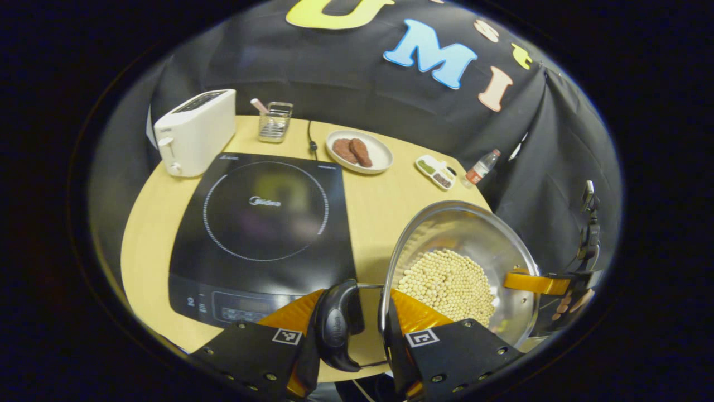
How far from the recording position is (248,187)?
0.282m

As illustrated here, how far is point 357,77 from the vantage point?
1.601ft

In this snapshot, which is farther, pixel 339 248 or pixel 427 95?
pixel 427 95

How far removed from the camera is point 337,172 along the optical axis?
378 mm

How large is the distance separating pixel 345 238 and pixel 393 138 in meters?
0.656

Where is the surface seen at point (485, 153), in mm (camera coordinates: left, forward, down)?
(-859, 910, -394)

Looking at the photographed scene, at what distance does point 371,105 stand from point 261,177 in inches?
21.57

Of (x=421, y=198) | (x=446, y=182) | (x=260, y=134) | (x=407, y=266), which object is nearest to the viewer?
(x=407, y=266)

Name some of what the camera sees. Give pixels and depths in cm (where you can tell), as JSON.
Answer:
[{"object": "black induction cooktop", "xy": [262, 234], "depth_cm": 23.9}, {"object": "small wire basket", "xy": [275, 121]}, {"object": "pale wooden tabletop", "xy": [379, 212], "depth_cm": 41.6}, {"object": "white toaster", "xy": [195, 131]}]

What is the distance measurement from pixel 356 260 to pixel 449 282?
17.3cm

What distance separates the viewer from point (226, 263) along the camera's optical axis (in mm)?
185

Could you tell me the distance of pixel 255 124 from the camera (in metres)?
0.492

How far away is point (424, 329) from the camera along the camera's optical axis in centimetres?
6.9

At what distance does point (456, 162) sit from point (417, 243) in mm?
894

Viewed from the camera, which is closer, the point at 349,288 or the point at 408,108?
the point at 349,288

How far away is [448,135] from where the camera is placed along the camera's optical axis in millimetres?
778

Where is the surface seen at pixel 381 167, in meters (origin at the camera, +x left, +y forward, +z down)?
(-0.076, 0.526, -0.132)

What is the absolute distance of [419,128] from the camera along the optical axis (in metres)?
0.727
